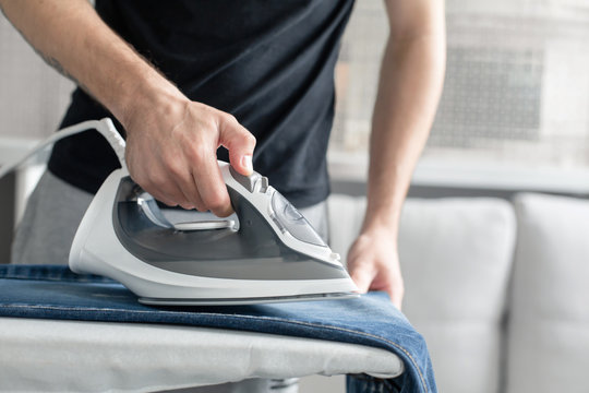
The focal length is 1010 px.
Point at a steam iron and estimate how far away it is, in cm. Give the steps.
Pixel: (208, 249)
Edge pixels: (77, 234), (344, 269)
Apparent size = √((344 - 77)² + (269 - 234)²) = 269 px
Actual size ≈ 26.5 cm
Distance from the camera = focal length × actual size / apparent size = 1010 × 26.5 / 269 = 99.5 cm
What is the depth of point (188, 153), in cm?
93.7
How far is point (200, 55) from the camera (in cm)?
123.8
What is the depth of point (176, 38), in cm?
124.6
